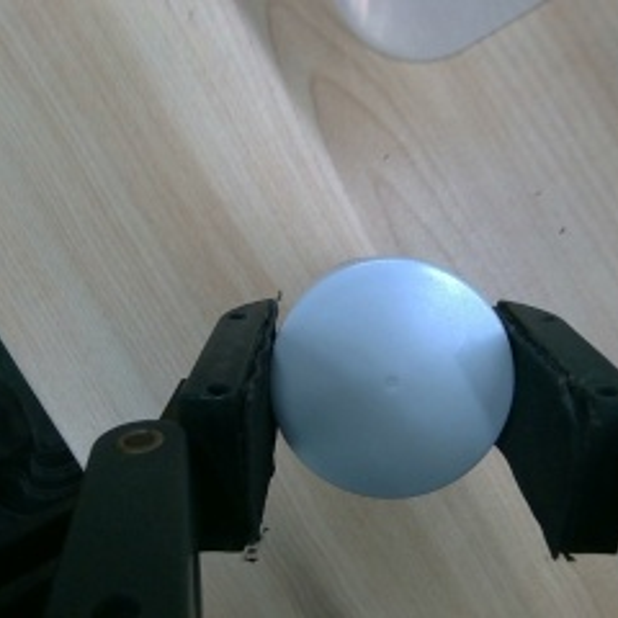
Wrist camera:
(1) check: width of the white ball at x=392, y=354 < 0.092 metres? Return a boolean.
Solution: true
